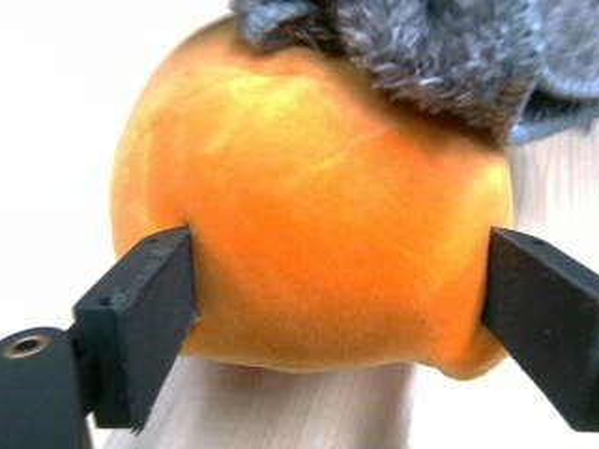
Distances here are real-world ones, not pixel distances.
I'm wondering how far point x=218, y=339 is from point x=264, y=111. No need to be exact. Answer: About 5 centimeters.
Pick the nearer of point x=264, y=111 and point x=51, y=86. Answer: Point x=264, y=111.
How far away from the viewer does point x=300, y=178 sit? No need to be exact. Answer: About 8 centimeters.
Where along the depth axis is point x=218, y=339, counting from the camera? No need to be exact. Answer: About 10 centimeters.
Quick one: how much further out is point x=58, y=216 than point x=109, y=369? No need to be exact. Answer: About 14 centimeters.
From where this photo was taken, how far away is point x=435, y=266? No need to be exact. Answer: About 8 centimeters.
I want to know how far point x=58, y=216 is from point x=109, y=369. No need to be exact. Answer: About 17 centimeters.
